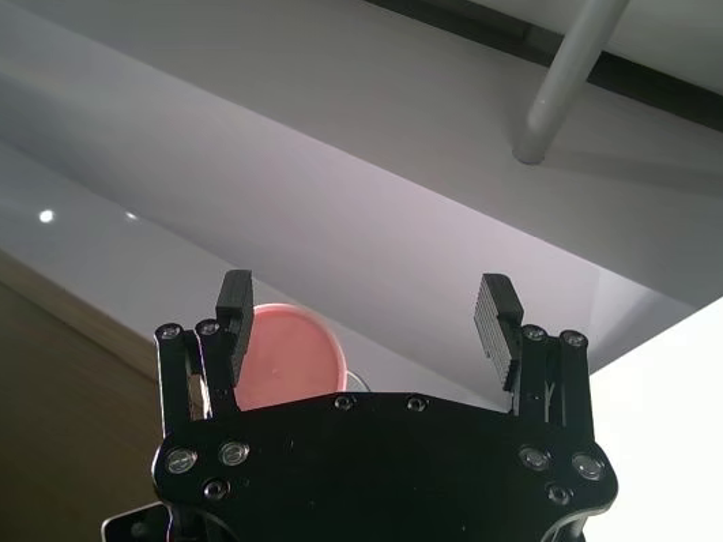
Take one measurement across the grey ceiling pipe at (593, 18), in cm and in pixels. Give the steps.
Physical size ≈ 4.3 cm
Edge pixels: (579, 11), (612, 29)
Size in pixels = √((612 − 579)² + (29 − 11)²) = 38 px
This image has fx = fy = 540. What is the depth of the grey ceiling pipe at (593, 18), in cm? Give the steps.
Distance from the camera = focal length × physical size ÷ size in pixels = 540 × 4.3 ÷ 38 = 61.1 cm
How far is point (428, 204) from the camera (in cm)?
75.4
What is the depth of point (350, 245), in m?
0.938
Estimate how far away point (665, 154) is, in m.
0.814
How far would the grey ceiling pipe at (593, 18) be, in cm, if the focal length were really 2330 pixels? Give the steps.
Distance from the camera = focal length × physical size ÷ size in pixels = 2330 × 4.3 ÷ 38 = 263.7 cm
